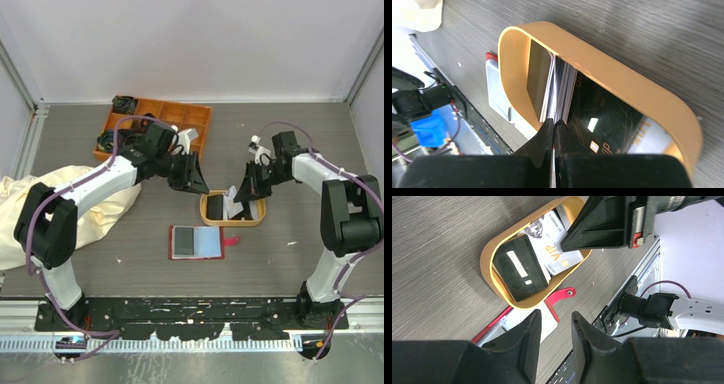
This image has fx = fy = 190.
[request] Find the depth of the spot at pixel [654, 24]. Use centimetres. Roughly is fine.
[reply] Somewhere near 13 centimeters.
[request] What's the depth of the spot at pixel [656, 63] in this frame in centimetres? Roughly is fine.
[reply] 13 centimeters.
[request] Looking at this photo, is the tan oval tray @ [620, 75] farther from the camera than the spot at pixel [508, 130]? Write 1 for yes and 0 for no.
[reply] 0
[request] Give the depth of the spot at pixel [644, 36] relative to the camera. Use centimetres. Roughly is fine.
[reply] Somewhere near 13 centimeters.
